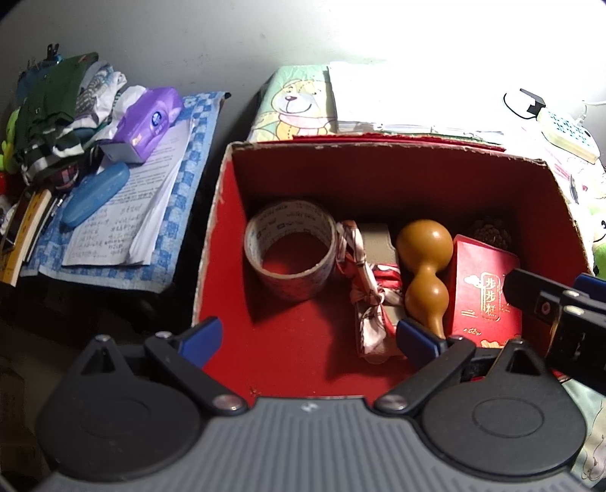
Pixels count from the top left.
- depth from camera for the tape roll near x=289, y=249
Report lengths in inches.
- about 11.5 in
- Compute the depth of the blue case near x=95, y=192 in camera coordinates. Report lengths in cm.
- about 34.9 cm
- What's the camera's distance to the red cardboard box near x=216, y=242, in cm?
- about 17.0 cm
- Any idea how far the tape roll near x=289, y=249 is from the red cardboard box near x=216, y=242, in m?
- about 0.127 m
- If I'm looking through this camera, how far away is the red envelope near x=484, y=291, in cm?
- about 21.6 cm
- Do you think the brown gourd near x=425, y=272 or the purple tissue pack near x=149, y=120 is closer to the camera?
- the brown gourd
